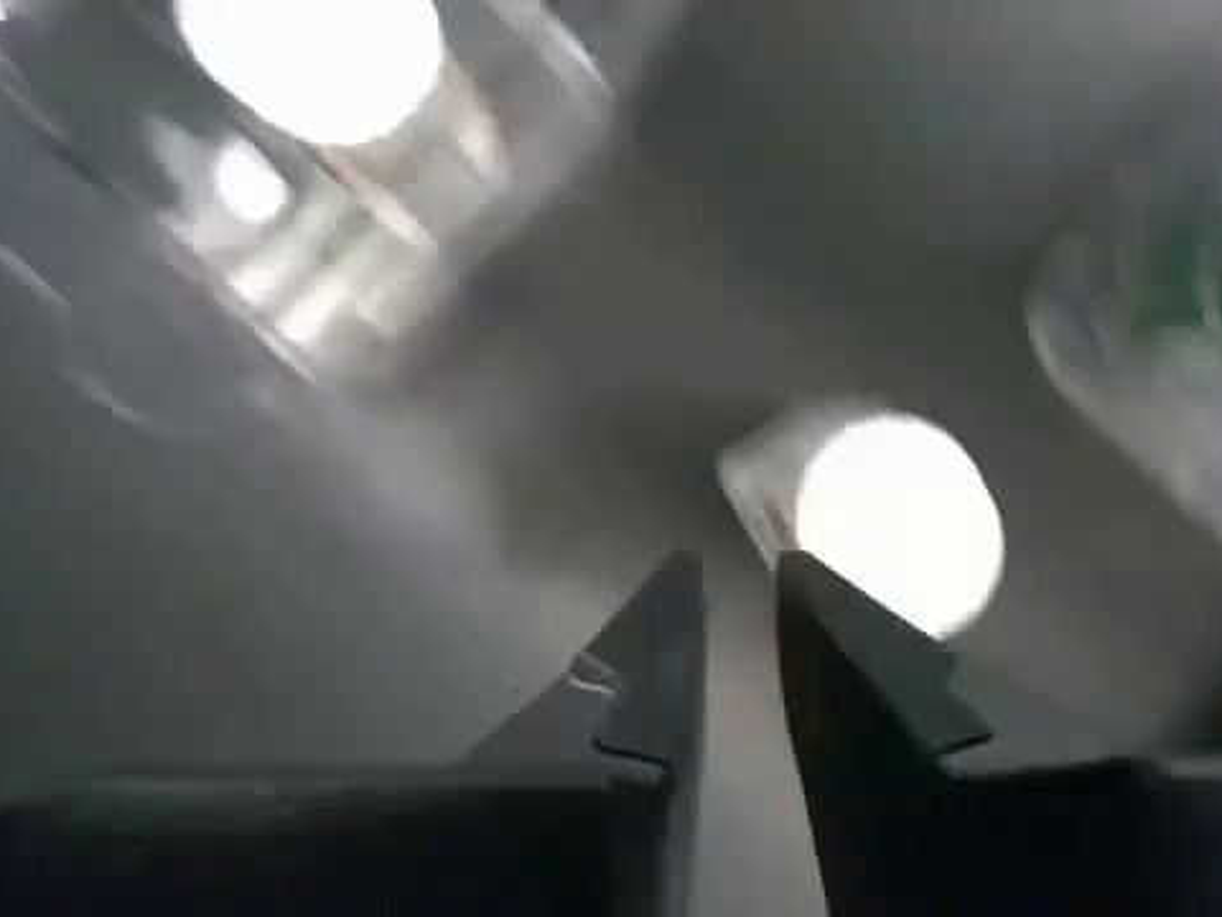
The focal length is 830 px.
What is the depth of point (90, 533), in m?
0.274
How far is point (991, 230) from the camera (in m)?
0.296
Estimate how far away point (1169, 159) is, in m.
0.300
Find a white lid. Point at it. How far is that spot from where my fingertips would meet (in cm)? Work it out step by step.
Where the fingertips would meet: pixel (763, 595), depth ~ 10.9 cm
White lid: pixel (329, 64), depth ~ 16.9 cm
Ahead = object depth - fingertip depth = 16.9 - 10.9 = 6.0 cm
Right of the fingertips ~ -8.3 cm
Down from the fingertips ~ -9.8 cm
Total distance = sqrt(ahead**2 + right**2 + down**2) = sqrt(6.0**2 + (-8.3)**2 + (-9.8)**2) = 14.2 cm
